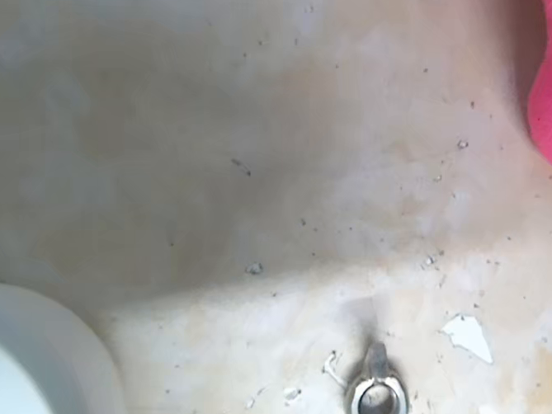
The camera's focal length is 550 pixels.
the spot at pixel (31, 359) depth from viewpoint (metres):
0.123
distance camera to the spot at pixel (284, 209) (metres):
0.184
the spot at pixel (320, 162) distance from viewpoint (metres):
0.184
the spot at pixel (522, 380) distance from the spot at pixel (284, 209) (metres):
0.097
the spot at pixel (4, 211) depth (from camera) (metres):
0.187
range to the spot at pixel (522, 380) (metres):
0.181
